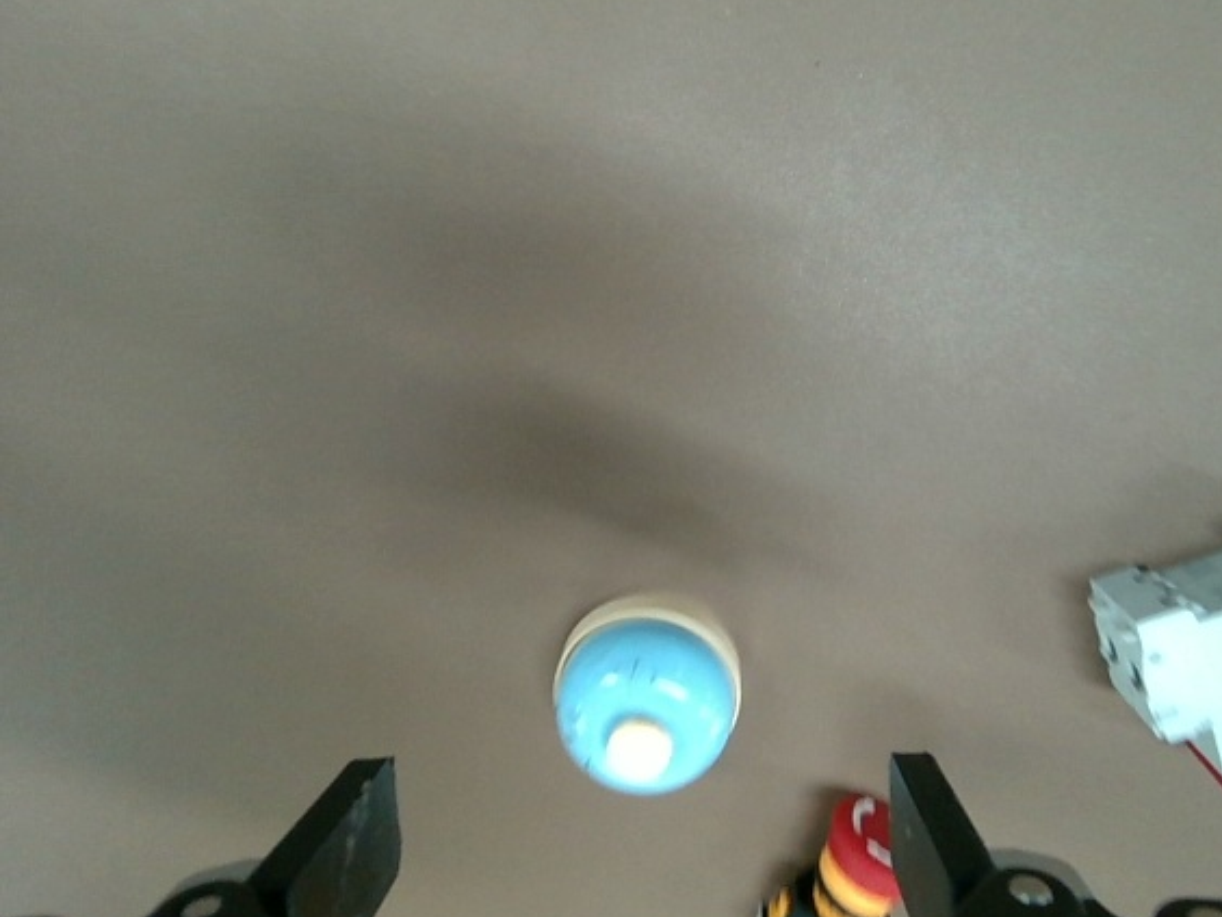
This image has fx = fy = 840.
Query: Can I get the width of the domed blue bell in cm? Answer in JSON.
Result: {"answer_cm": 6.0}
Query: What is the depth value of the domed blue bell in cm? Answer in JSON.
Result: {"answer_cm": 25.6}
